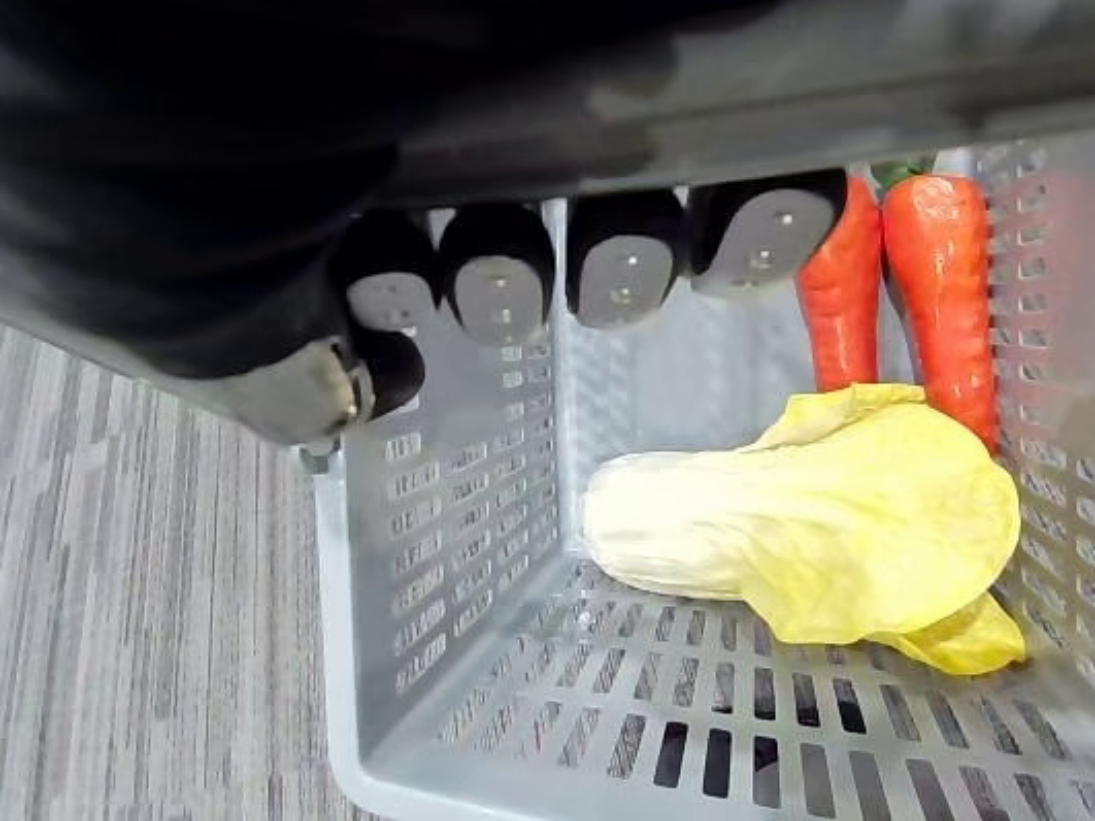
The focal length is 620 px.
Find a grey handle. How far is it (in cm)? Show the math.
Pixel: (739, 79)
Edges: (769, 12), (791, 172)
Apparent span = √((791 − 769)² + (172 − 12)²) = 162 px
Actual span ≈ 1.7 cm
Depth = focal length × actual span ÷ apparent span = 620 × 1.7 ÷ 162 = 6.5 cm
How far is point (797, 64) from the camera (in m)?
0.061
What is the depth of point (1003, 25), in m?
0.055
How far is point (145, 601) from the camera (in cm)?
85.2
